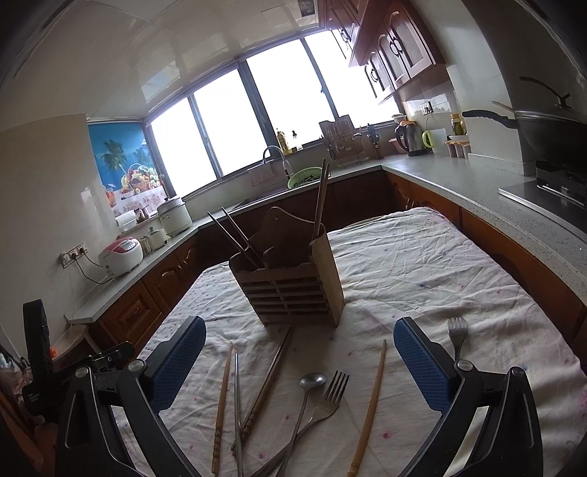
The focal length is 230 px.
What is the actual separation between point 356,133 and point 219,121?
1410mm

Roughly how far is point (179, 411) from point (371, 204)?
144.7 centimetres

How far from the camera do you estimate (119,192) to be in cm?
157.3

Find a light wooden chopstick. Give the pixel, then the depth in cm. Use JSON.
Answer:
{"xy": [371, 408], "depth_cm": 19.0}

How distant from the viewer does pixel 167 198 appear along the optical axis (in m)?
2.239

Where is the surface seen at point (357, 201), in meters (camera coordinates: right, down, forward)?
(0.387, -0.329, 1.420)

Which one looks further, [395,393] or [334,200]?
[334,200]

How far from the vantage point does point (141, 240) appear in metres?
1.398

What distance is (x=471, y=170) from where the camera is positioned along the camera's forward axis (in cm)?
61.2

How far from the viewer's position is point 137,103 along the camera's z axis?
5.001 feet

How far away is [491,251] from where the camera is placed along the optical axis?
0.373m

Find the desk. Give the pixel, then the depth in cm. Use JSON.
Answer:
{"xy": [422, 264], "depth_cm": 37.7}

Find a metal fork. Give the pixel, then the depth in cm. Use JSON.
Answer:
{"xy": [336, 387], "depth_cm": 22.7}

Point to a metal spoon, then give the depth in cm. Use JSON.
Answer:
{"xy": [312, 380], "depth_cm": 25.1}

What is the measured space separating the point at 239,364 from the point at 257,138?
2.176 m

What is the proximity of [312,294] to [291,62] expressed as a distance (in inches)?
91.94

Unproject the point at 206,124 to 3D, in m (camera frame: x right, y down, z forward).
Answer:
(-0.981, -1.370, 2.001)

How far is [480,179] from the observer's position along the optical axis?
1.670 ft

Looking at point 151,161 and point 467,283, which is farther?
point 151,161

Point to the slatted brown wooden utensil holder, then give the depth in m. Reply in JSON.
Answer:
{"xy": [294, 283], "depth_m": 0.318}

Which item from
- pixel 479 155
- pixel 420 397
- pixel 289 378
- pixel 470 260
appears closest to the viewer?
pixel 420 397

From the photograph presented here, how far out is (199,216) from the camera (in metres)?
2.252
